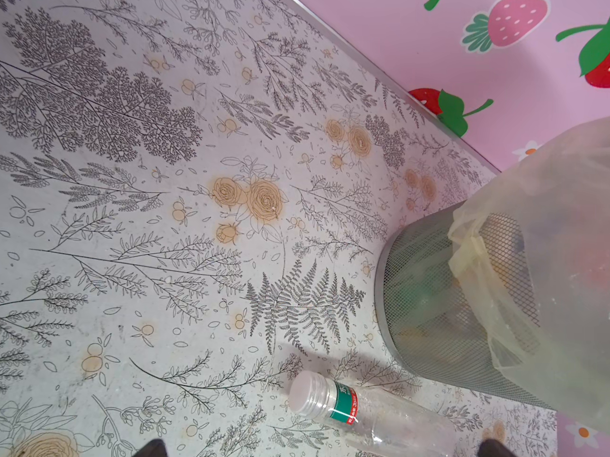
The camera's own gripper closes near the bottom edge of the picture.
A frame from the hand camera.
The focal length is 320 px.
<question>How far does the arm still need to advance before the fingertips are even with the white-capped bottle?
A) 6.0 in
B) 12.0 in</question>
<answer>A</answer>
<question>Lateral offset, tool tip to the white-capped bottle?
A) 2.2 in to the right
B) 2.2 in to the left</question>
<answer>A</answer>
